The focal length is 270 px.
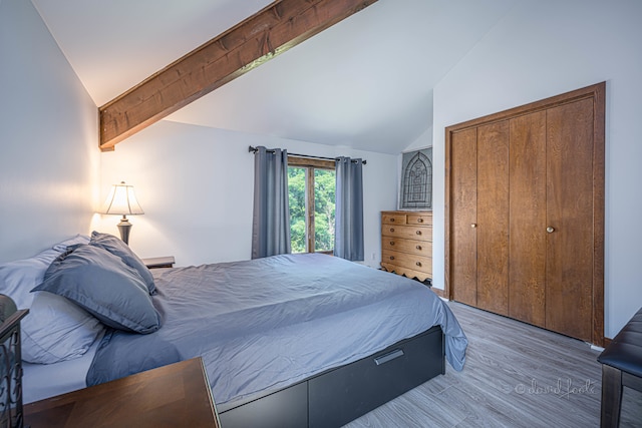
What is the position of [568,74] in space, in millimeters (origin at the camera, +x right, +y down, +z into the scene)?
(2146, -1210, 2385)

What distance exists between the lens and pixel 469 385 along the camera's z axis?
1798 mm

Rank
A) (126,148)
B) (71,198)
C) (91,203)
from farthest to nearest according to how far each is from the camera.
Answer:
1. (126,148)
2. (91,203)
3. (71,198)

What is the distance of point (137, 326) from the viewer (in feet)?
3.73

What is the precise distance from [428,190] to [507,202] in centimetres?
174

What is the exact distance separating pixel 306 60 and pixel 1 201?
2.56m

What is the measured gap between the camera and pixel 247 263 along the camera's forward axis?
8.57 feet

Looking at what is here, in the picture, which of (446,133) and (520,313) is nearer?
(520,313)

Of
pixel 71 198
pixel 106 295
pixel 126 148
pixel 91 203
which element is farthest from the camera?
pixel 126 148

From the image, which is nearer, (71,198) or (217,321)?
(217,321)

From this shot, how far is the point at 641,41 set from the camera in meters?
2.04

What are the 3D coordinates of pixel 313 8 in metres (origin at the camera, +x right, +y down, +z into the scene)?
(-0.05, -1.35, 1.81)

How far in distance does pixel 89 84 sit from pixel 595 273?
14.1ft

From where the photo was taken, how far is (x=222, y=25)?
6.25 feet

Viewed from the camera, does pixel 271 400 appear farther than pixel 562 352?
No

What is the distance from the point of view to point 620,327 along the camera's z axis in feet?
6.93

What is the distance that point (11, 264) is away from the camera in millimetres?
1029

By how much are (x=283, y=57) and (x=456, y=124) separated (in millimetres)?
2077

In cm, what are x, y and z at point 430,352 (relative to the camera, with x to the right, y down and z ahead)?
(73, 92, 182)

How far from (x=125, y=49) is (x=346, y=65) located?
2.00 meters

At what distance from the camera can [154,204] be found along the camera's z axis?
10.2 ft

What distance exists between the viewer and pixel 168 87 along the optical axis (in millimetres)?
2182

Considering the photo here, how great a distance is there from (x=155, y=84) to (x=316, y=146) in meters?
2.41
